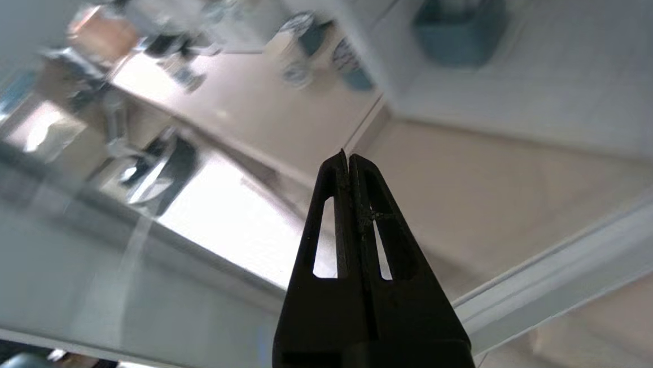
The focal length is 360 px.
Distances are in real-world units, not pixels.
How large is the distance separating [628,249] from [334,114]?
466 millimetres

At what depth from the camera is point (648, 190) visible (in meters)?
0.353

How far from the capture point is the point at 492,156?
1.506 ft

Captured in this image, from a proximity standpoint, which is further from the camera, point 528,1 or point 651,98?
point 528,1

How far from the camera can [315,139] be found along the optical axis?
2.202 feet

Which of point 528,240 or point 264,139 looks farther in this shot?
point 264,139

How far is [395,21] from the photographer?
47.3 centimetres

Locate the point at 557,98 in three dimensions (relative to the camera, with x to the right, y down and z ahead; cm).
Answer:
(24.4, -9.0, 39.4)

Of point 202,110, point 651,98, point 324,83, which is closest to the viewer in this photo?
point 651,98

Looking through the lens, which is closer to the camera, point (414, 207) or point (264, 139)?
point (414, 207)

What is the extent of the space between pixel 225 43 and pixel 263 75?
216 mm

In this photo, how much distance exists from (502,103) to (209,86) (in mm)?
880

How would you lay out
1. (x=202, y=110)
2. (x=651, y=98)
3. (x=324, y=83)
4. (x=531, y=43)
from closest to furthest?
(x=651, y=98) < (x=531, y=43) < (x=324, y=83) < (x=202, y=110)

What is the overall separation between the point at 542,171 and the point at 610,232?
91 mm

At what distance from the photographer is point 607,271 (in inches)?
13.44

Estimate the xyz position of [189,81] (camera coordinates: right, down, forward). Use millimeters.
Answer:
(-416, -313, 1114)

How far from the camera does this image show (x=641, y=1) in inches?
15.65

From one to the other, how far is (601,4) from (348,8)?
11.27 inches

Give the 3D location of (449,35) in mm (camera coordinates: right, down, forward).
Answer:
(148, -179, 448)

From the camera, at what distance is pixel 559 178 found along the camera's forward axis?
0.403m

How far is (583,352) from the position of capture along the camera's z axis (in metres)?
0.667

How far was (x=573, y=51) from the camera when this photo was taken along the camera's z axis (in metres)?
0.410

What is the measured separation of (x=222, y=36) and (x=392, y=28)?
0.697 metres
